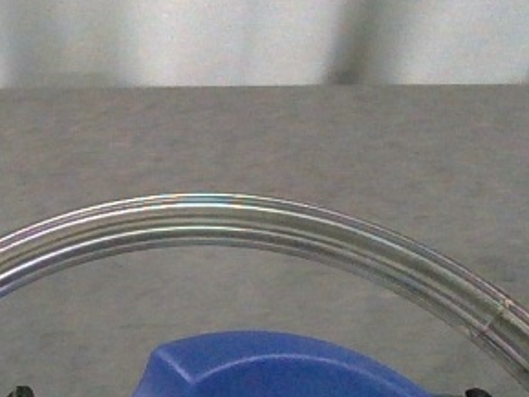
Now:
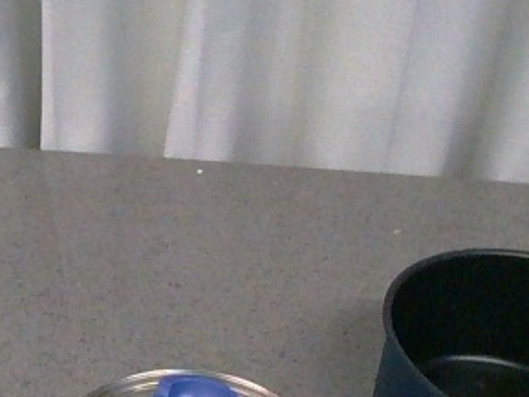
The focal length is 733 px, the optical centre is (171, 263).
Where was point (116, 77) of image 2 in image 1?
out of view
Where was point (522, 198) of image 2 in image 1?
[441, 117]
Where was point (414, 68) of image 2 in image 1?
out of view
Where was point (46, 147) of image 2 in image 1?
out of view
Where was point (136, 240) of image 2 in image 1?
out of view
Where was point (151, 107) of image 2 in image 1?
out of view
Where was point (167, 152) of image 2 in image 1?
out of view
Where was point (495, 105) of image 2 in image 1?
out of view
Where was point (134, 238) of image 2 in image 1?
out of view
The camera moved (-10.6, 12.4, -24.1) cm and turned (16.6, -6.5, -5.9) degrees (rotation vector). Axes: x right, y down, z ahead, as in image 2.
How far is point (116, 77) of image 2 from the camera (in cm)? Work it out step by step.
Same point in image 1: out of view, so can't triangulate
Depth ≈ 71.5 cm
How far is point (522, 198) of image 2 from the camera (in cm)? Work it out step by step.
Same point in image 1: (441, 117)
Lens distortion: small
Corrected for the turn = (441, 117) rotated by (-16.6, 6.5, 5.9) degrees = (540, 363)
Disparity in y = 363 − 198 = 165 px
Pixels from centre = 363 − 263 = 100 px
Depth = (focal length × move down − pixels from centre × move ahead) / disparity = (733 × 12.4 − 100 × (-24.1)) / 165 = (9089.2 − (-2410)) / 165 = 11499.2 / 165 = 69.7 cm
